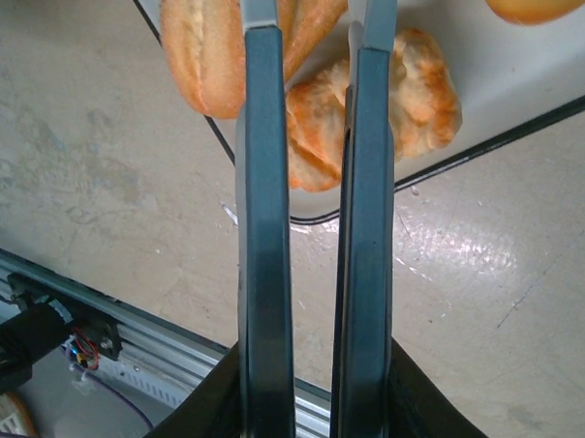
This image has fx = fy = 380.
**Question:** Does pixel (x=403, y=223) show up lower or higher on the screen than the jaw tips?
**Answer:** higher

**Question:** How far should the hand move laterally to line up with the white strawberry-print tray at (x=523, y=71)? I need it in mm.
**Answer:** right 100mm

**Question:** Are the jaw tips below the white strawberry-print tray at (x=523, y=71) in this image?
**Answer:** yes

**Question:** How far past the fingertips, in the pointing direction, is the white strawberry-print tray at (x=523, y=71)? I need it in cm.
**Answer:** 12.8cm

